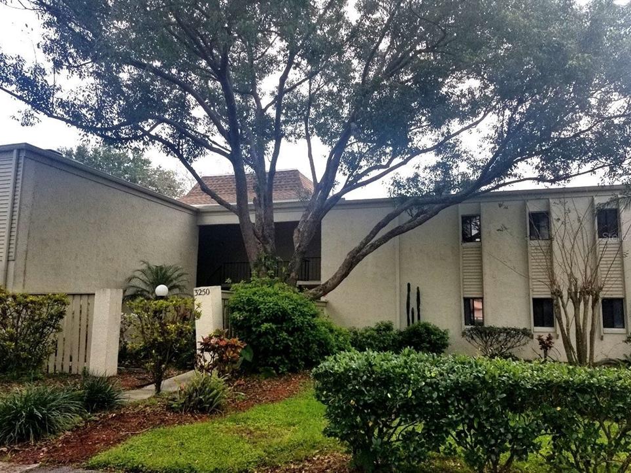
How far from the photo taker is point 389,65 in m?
12.0

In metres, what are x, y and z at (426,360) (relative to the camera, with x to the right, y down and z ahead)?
(1.12, 1.25, 4.42)

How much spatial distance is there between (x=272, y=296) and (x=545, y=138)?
7.97 m

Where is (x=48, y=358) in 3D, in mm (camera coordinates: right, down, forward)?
(-5487, 2517, 9055)

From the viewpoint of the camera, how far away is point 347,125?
12086 mm

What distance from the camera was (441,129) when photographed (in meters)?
12.6

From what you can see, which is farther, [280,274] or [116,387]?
[280,274]

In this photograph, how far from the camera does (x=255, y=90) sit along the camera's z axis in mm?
12940

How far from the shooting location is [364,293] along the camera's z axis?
15.2 meters

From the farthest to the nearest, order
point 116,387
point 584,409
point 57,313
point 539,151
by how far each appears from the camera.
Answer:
point 539,151
point 57,313
point 116,387
point 584,409

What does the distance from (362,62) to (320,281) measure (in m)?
8.34

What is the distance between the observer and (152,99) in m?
11.5

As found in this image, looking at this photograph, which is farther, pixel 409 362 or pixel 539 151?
pixel 539 151

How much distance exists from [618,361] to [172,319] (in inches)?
460

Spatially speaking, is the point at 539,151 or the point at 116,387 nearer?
the point at 116,387

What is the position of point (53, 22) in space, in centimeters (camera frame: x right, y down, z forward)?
(-562, -460, 948)

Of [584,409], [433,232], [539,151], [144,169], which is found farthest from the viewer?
[144,169]

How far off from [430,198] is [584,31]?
211 inches

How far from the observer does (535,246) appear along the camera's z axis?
13.8m

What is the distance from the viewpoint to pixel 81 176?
11491 mm

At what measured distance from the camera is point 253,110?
1352cm

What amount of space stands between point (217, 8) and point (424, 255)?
32.3 feet

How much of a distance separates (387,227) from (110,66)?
9609mm
